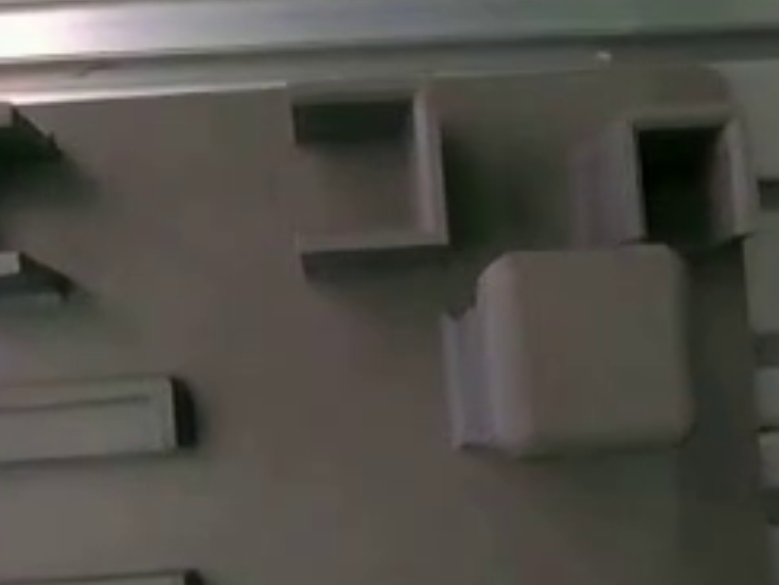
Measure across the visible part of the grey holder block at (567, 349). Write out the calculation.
True size ≈ 2.8 cm
Endpoints: (562, 253), (573, 453)
Size in pixels = sqrt((573 - 562)^2 + (453 - 253)^2) = 200 px
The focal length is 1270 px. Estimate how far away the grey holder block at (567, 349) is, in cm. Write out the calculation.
Depth = focal length * true size / size in pixels = 1270 * 2.8 / 200 = 17.8 cm
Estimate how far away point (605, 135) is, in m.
0.287
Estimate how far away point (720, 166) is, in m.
0.282
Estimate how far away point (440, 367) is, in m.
0.311
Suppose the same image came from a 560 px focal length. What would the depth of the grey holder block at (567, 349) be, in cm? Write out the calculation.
Depth = focal length * true size / size in pixels = 560 * 2.8 / 200 = 7.8 cm
